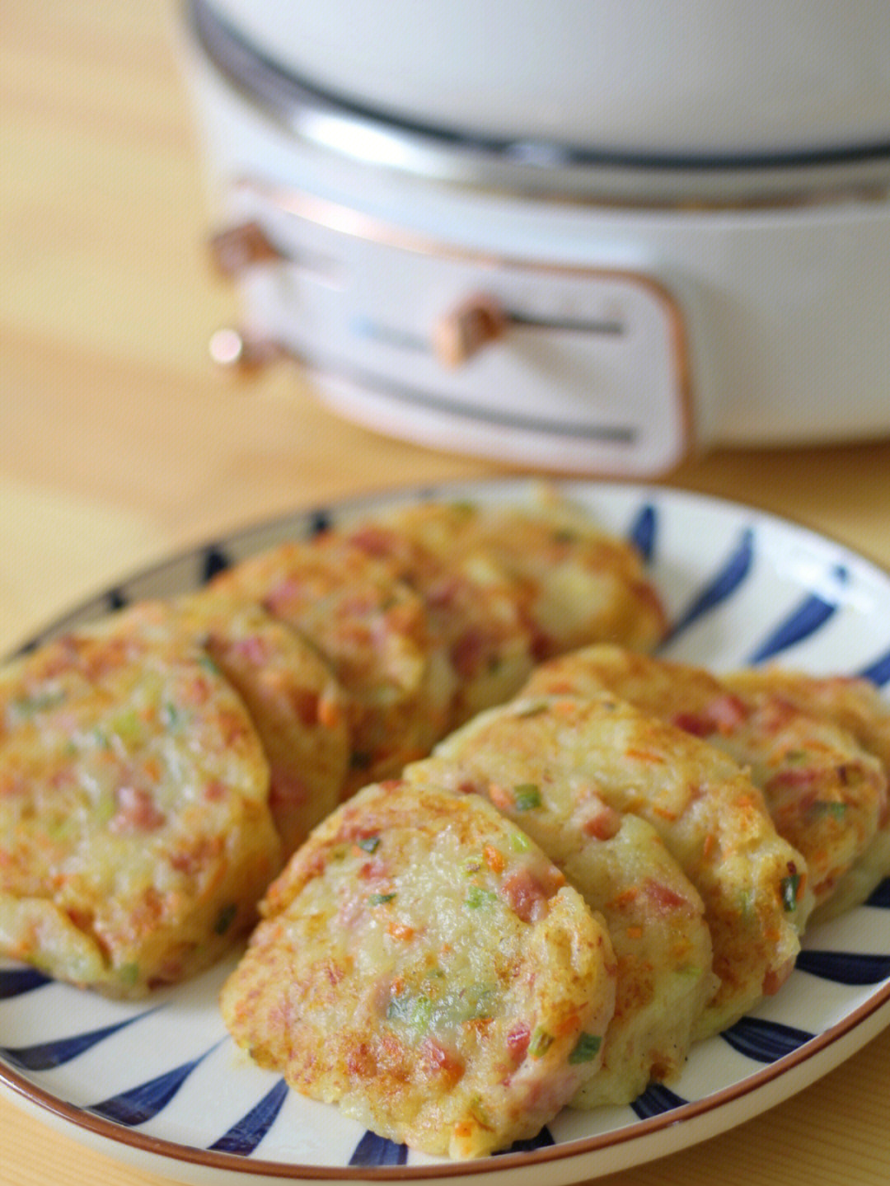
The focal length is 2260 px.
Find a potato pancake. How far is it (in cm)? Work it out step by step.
Position in the image: (428, 972)
Edge pixels: (275, 883), (592, 1072)
Apparent span = sqrt((592 - 275)^2 + (1072 - 883)^2) = 369 px
Actual span: about 6.8 cm
Depth = focal length * actual span / apparent span = 2260 * 6.8 / 369 = 41.6 cm
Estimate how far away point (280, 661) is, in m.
0.50
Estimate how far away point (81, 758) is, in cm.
48.3
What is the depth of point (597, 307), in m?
0.56
